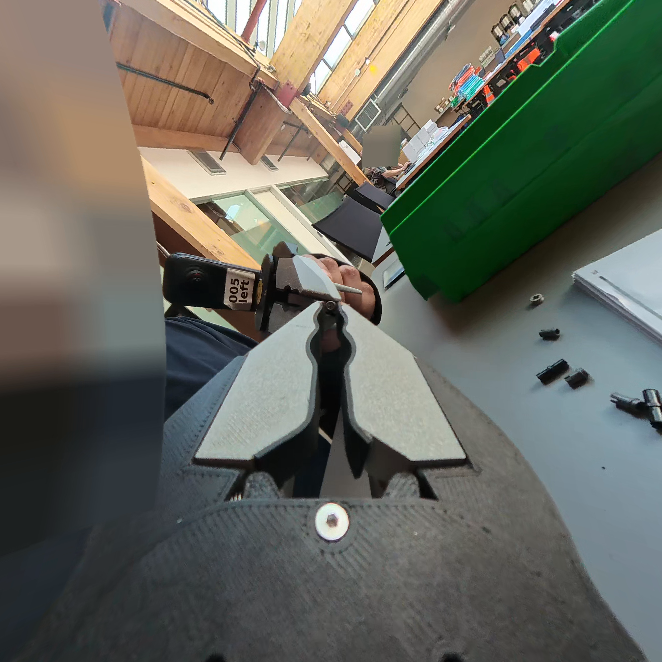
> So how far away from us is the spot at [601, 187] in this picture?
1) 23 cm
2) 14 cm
1
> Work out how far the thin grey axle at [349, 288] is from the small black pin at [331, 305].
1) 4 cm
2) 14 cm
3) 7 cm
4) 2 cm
3
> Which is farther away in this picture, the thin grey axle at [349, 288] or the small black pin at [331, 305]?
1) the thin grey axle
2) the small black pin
1
